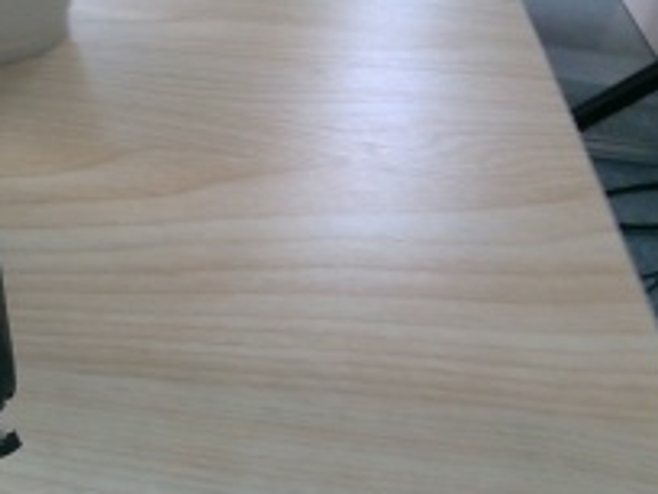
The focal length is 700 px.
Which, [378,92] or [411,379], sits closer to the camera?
[411,379]

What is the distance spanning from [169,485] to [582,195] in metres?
0.151

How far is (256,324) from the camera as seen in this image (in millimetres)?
167

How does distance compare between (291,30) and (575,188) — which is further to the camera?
(291,30)

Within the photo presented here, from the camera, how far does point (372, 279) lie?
0.597ft

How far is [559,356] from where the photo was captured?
16.9 cm

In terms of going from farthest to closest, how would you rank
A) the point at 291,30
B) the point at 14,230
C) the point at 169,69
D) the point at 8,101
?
the point at 291,30 → the point at 169,69 → the point at 8,101 → the point at 14,230

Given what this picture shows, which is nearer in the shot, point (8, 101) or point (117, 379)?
point (117, 379)

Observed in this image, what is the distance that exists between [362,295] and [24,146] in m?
0.115

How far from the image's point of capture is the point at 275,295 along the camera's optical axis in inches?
6.85

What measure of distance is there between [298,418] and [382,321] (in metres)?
0.035

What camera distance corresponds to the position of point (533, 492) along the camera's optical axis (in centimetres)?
14.2

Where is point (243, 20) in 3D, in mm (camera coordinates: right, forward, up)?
(-36, 289, 95)

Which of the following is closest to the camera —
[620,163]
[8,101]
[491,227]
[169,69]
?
[491,227]

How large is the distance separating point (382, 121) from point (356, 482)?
135mm

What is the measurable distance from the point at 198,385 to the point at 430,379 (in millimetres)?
52

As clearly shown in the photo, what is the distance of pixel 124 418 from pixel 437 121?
0.149 meters

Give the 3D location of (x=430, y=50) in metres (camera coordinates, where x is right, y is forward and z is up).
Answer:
(0.041, 0.284, 0.080)

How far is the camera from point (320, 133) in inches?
9.07

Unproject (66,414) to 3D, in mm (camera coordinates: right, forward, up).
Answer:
(-54, 143, -34)

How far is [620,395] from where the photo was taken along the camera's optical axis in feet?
0.533

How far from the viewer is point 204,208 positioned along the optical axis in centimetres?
19.6

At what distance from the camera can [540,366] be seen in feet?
0.545
